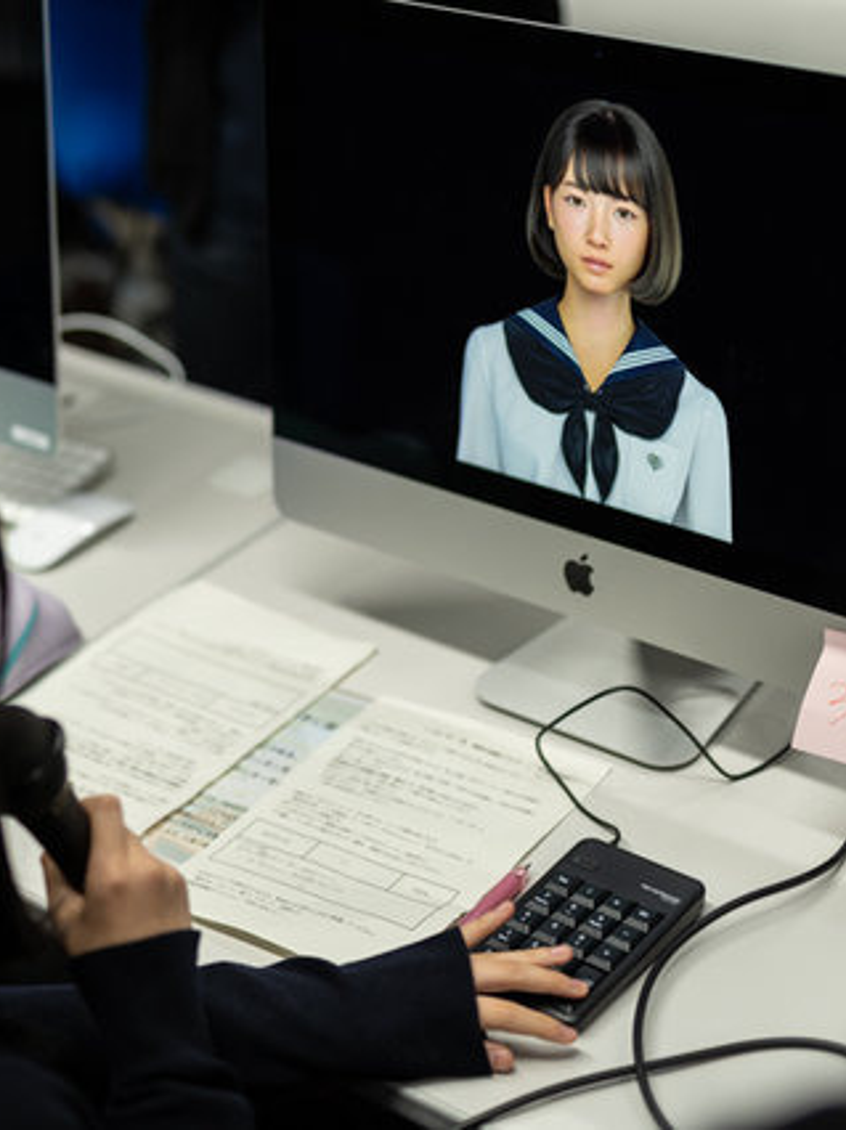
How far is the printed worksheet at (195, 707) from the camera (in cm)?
148.7
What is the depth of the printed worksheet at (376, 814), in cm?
131.5
